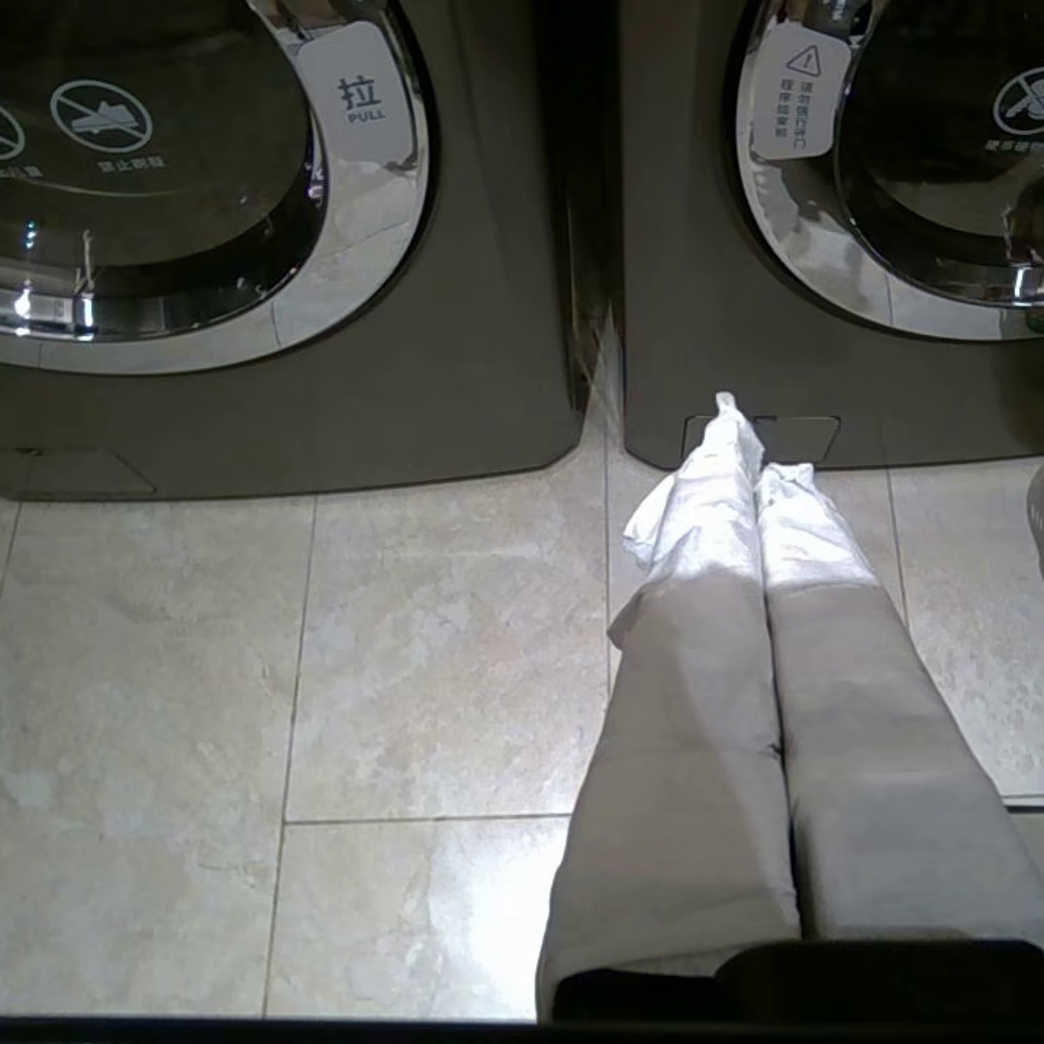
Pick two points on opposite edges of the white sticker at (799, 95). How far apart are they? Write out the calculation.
Real span ≈ 5.5 cm
Edges: (752, 86), (838, 103)
Span in the image = sqrt((838 - 752)^2 + (103 - 86)^2) = 88 px
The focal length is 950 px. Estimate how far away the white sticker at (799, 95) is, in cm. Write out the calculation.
Distance = focal length * real span / span in the image = 950 * 5.5 / 88 = 59.4 cm
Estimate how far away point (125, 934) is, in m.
0.946
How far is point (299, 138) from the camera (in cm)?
61.5
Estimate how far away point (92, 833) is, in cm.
97.9
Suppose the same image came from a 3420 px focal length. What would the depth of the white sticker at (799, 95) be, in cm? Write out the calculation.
Distance = focal length * real span / span in the image = 3420 * 5.5 / 88 = 213.8 cm
